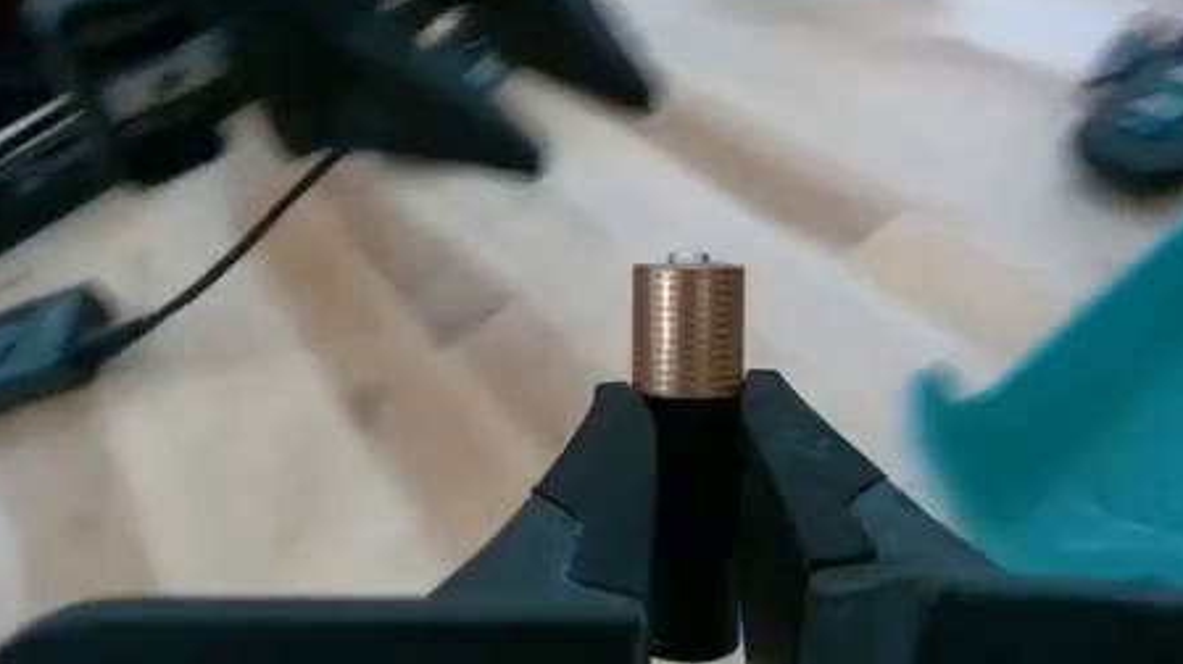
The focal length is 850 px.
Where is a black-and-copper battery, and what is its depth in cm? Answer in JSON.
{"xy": [688, 288], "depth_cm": 9.9}
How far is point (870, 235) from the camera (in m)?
0.318
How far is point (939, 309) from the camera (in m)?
0.286
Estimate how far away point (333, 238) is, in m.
0.417
